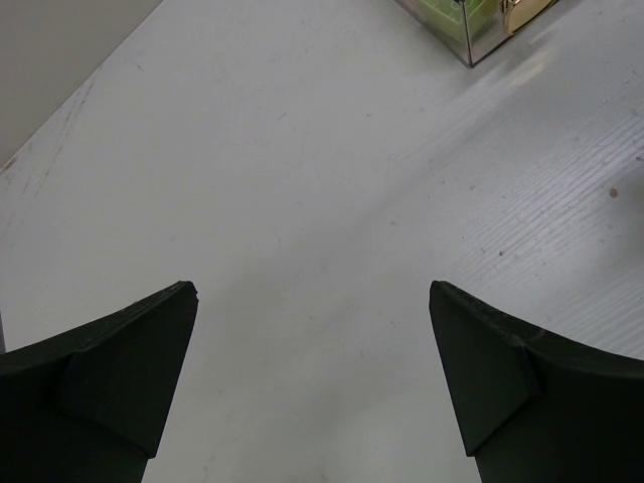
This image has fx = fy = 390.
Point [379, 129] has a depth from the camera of 30.4 centimeters.
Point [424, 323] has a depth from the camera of 25.3 centimeters.
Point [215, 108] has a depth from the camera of 38.6 centimeters.
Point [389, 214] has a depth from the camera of 28.2 centimeters.
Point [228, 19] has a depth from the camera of 41.3 centimeters.
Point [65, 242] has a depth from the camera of 43.1 centimeters.
